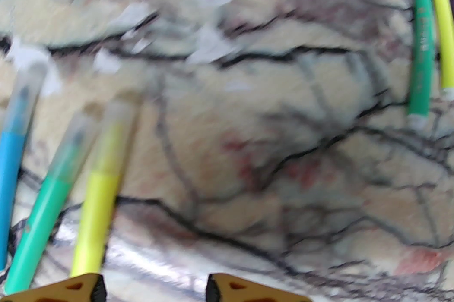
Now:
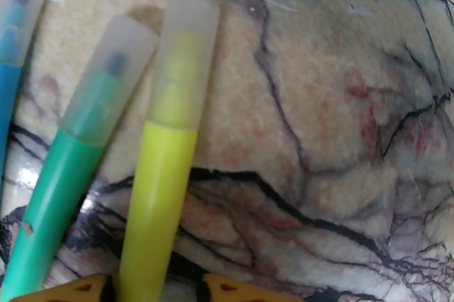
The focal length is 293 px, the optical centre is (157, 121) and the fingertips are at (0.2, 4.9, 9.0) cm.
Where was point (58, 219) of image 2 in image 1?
[45, 229]
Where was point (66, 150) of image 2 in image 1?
[49, 185]
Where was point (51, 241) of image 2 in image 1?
[41, 243]
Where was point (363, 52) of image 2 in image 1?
[238, 117]
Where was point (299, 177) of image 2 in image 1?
[189, 203]
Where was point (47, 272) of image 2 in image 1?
[38, 264]
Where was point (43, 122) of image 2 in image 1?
[38, 168]
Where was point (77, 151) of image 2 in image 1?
[57, 187]
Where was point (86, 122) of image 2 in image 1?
[61, 170]
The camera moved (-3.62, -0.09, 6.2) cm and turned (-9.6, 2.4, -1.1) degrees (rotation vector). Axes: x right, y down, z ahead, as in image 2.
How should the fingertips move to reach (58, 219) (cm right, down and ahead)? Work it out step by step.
Match in image 1: (45, 229)
Lens distortion: too large to triangulate
Estimated depth ≈ 8.5 cm
Right of the camera ≈ -3.2 cm
Down from the camera ≈ 3.1 cm
Offset = (right, down, depth) - fingertips = (-3.2, 3.1, 8.5) - (0.2, 4.9, 9.0) = (-3.4, -1.8, -0.5) cm
Is that point where the fingertips would close? maybe
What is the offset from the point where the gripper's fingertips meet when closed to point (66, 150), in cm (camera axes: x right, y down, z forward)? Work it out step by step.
Match in image 1: (49, 185)
Lens distortion: too large to triangulate
Estimated depth ≈ 8.1 cm
Right of the camera = (x - centre x) · depth / focal length = (66 - 157) · 8.1 / 293 = -2.5 cm
Down from the camera = (y - centre y) · depth / focal length = (150 - 121) · 8.1 / 293 = 0.8 cm
Offset = (right, down, depth) - fingertips = (-2.5, 0.8, 8.1) - (0.2, 4.9, 9.0) = (-2.7, -4.1, -0.9) cm
Is that point where the fingertips would close? no
